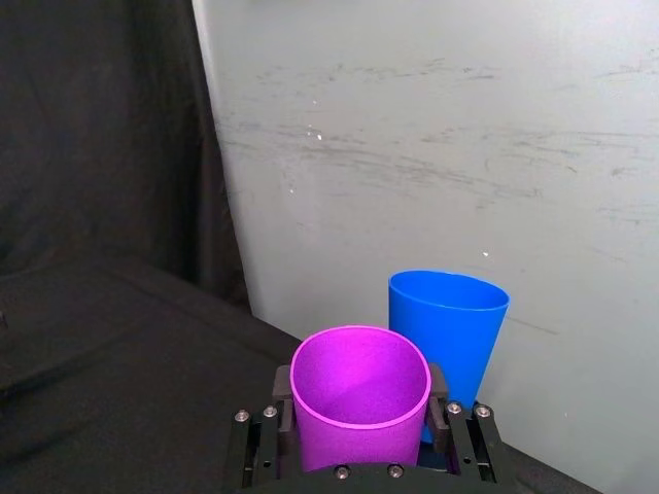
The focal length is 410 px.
Taking depth into account, the purple cup at pixel (361, 406) and the blue cup at pixel (448, 326) are 2.6 inches apart.
In this image, the depth of the purple cup at pixel (361, 406) is roughly 7.0 inches.
distance from the spot at (483, 115) to the spot at (15, 279) is roughly 29.8 inches
The z-distance from the camera to the blue cup at pixel (448, 326) is 8.3 inches.
The estimated depth of the spot at (157, 39) from the camera is 29.7 inches.
The spot at (105, 74) has a depth from the camera of 27.7 inches.
Of the spot at (442, 211) and the spot at (98, 133), nearest the camera position is the spot at (442, 211).
Between the spot at (15, 279) and the spot at (483, 115), the object deeper in the scene is the spot at (15, 279).
